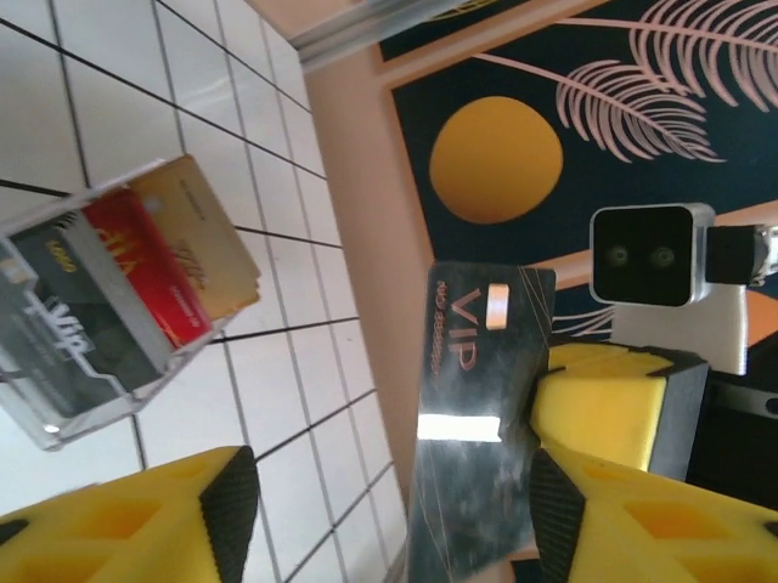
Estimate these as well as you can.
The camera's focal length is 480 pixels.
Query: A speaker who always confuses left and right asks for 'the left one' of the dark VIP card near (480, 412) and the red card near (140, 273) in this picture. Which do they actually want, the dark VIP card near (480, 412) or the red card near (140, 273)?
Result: the dark VIP card
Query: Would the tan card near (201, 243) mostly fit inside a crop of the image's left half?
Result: yes
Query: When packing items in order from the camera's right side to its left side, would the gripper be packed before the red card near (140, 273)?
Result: yes
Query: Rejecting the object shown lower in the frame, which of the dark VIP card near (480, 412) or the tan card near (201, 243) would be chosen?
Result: the tan card
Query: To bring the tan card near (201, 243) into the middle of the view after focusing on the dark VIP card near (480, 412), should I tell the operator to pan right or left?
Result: left
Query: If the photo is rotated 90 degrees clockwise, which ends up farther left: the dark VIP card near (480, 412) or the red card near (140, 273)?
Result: the dark VIP card
